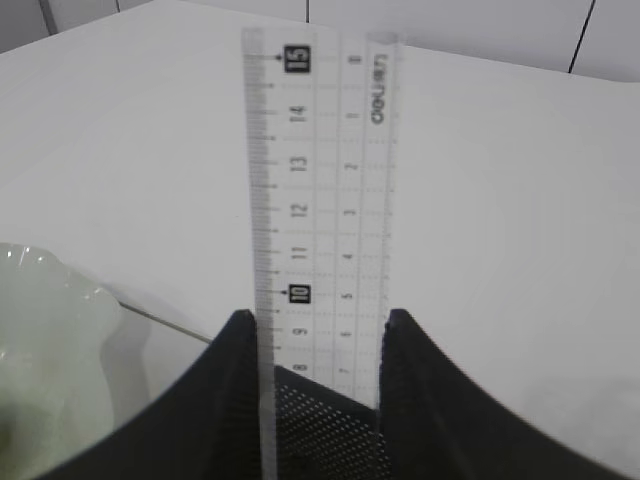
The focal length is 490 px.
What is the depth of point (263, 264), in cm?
10.8
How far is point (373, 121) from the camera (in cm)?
9.3
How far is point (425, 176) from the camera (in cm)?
45.0
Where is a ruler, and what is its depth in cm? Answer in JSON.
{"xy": [321, 87], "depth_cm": 9.1}
